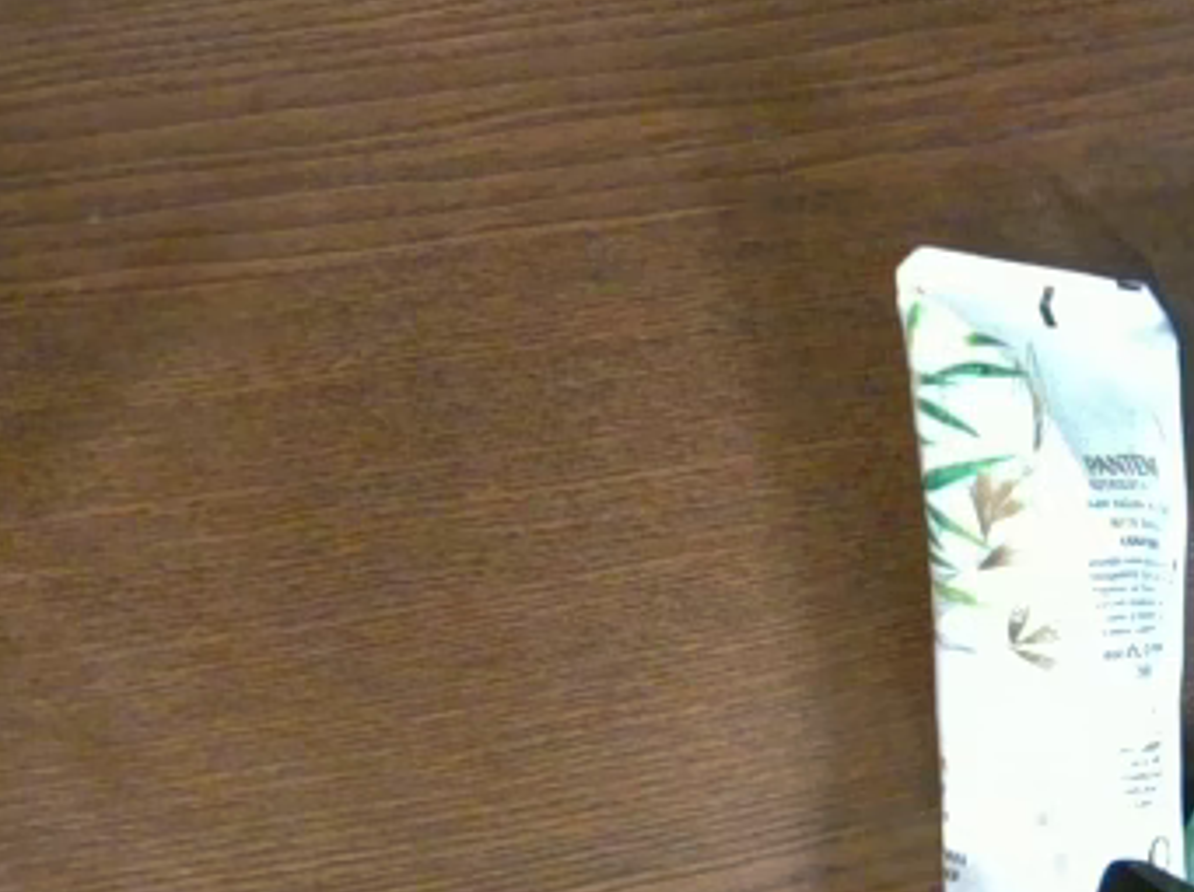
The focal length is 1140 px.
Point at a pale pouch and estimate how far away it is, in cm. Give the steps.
Pixel: (1045, 376)
Edges: (935, 708), (1177, 692)
Apparent size = sqrt((1177 - 935)**2 + (708 - 692)**2) = 243 px
Physical size ~ 4.3 cm
Depth = focal length * physical size / apparent size = 1140 * 4.3 / 243 = 20.2 cm
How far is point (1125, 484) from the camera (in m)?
0.198
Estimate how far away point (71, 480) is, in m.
0.241
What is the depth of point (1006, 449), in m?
0.191
